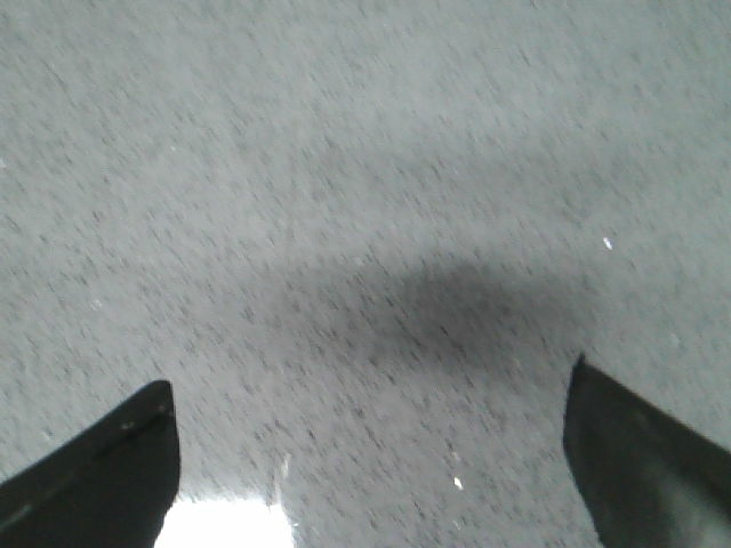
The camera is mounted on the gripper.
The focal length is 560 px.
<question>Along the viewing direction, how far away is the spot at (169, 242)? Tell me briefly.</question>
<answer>About 300 millimetres.</answer>
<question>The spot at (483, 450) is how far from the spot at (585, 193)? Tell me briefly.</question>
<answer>Straight line: 156 millimetres.</answer>
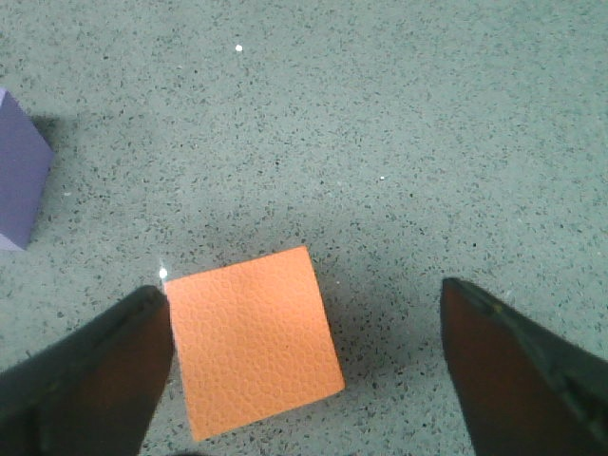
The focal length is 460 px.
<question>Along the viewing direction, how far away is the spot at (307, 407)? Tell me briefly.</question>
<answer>About 231 millimetres.</answer>
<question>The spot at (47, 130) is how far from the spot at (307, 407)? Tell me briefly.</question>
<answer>Straight line: 212 millimetres.</answer>
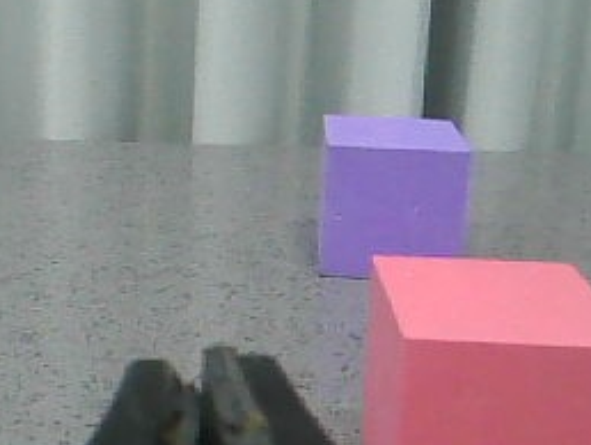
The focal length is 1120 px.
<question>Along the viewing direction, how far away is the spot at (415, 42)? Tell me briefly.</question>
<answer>About 713 millimetres.</answer>
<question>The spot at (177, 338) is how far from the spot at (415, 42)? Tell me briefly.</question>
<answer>Straight line: 350 millimetres.</answer>
